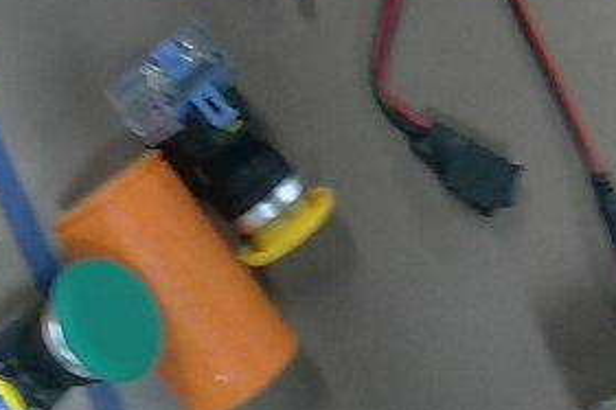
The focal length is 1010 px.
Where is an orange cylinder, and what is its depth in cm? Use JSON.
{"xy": [229, 343], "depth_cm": 33.6}
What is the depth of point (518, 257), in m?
0.36
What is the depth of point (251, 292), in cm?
34.3
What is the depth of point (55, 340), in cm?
32.5
